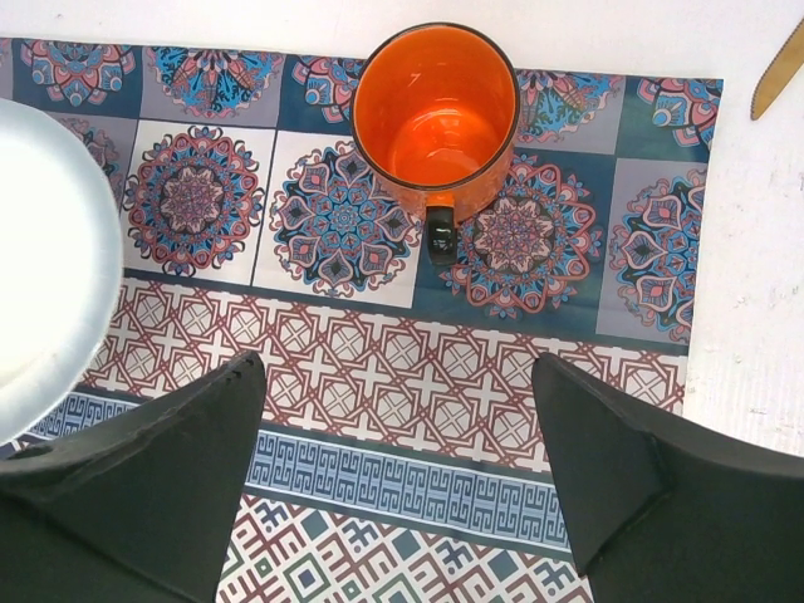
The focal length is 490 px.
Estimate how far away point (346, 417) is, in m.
0.33
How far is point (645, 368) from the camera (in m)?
0.30
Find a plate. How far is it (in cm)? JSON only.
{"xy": [59, 220], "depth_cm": 27.0}
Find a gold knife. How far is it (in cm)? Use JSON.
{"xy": [785, 63], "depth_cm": 30.2}
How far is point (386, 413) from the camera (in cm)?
32.1
